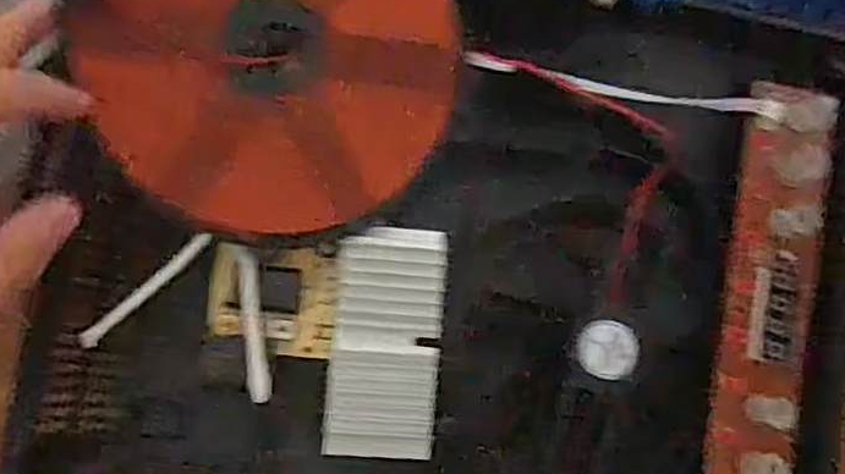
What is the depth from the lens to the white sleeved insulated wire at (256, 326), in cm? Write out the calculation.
Opposite edges: (247, 247), (260, 404)
Physical size across the line of sight ≈ 6.3 cm
Size in the image = sqrt((260 - 247)^2 + (404 - 247)^2) = 158 px
Focal length ≈ 790 px
Distance = focal length * physical size / size in the image = 790 * 6.3 / 158 = 31.5 cm
